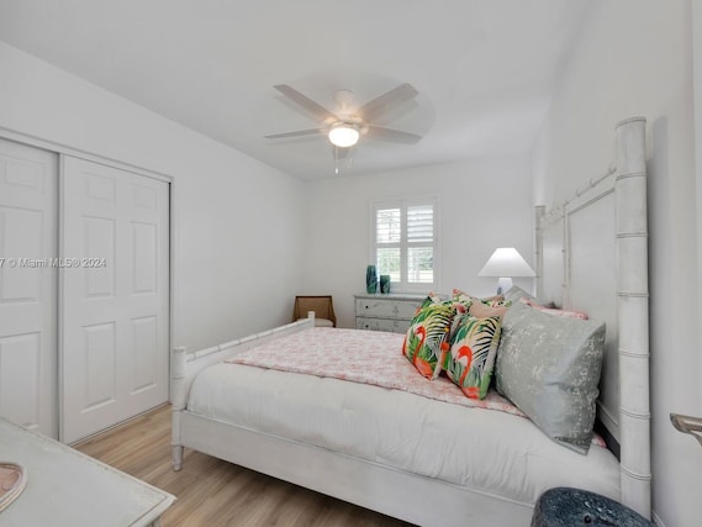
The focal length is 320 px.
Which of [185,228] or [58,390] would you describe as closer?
[58,390]

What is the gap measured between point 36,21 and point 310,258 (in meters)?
3.51

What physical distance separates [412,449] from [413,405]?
0.17m

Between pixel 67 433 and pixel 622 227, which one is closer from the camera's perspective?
pixel 622 227

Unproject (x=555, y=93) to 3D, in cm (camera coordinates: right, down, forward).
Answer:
(145, -121, 231)

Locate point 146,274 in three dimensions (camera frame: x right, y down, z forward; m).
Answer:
(-1.72, 0.09, 2.66)

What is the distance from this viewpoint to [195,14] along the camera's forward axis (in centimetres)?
164

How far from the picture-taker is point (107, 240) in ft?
7.83

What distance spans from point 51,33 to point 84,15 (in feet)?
1.04

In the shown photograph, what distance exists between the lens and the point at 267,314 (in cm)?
401

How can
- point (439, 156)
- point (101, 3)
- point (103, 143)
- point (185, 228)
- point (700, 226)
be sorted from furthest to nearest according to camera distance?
1. point (439, 156)
2. point (185, 228)
3. point (103, 143)
4. point (101, 3)
5. point (700, 226)

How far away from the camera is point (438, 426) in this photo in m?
1.34

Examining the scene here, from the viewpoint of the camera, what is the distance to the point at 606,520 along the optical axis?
0.91m

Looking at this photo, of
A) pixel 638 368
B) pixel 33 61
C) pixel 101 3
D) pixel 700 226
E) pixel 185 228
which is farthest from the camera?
pixel 185 228

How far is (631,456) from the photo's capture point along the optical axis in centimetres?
104

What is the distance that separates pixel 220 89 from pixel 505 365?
2.55m

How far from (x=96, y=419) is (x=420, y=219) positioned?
3.73 m

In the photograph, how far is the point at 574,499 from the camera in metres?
0.99

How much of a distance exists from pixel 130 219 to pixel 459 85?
8.88 feet

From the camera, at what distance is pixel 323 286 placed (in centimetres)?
467

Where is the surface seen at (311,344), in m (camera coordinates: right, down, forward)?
(-0.29, 0.60, 2.35)

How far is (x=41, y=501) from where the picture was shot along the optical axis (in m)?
0.87

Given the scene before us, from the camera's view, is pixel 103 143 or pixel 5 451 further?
pixel 103 143
